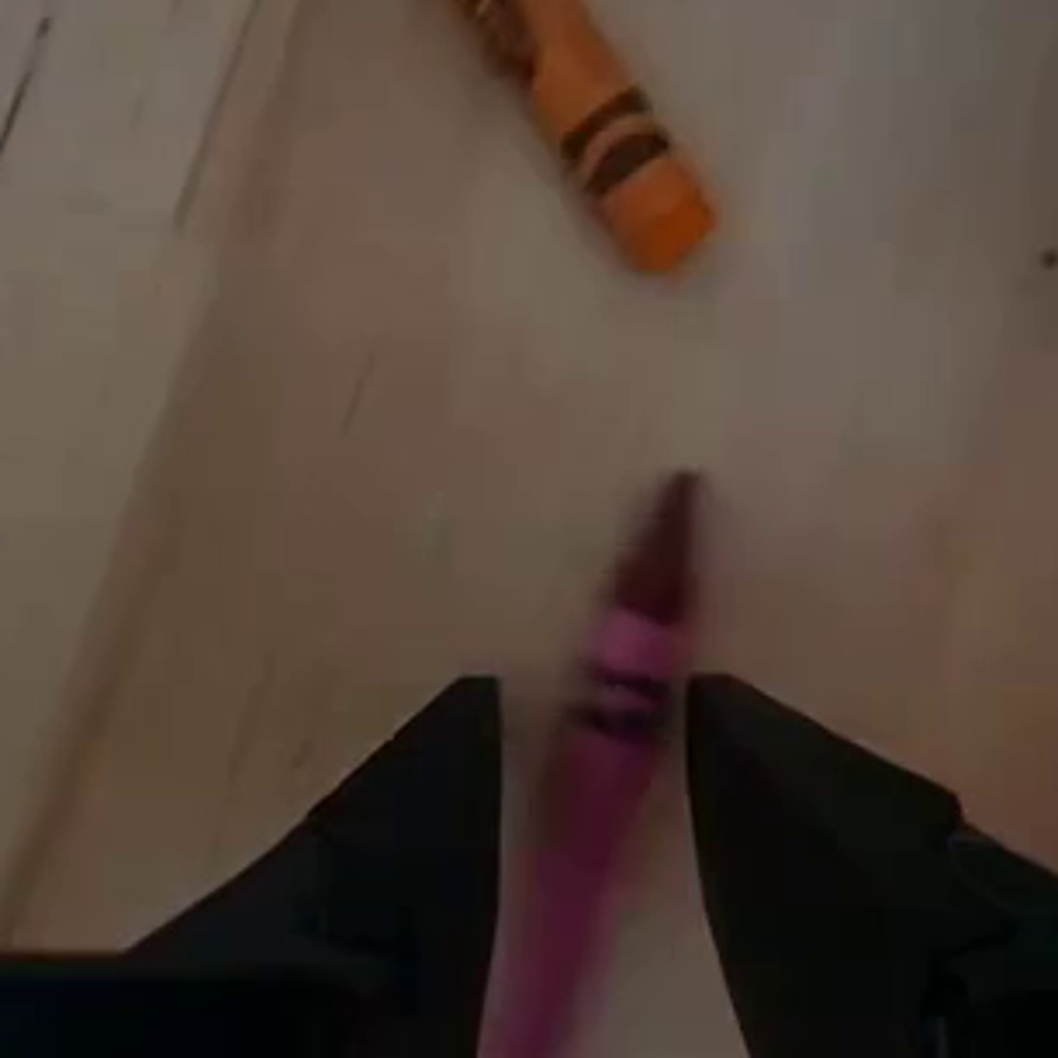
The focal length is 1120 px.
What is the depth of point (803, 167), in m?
0.109
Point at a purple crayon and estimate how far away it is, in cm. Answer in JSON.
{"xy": [617, 662], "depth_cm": 11.1}
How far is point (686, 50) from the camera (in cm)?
10.7
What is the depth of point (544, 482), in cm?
10.9
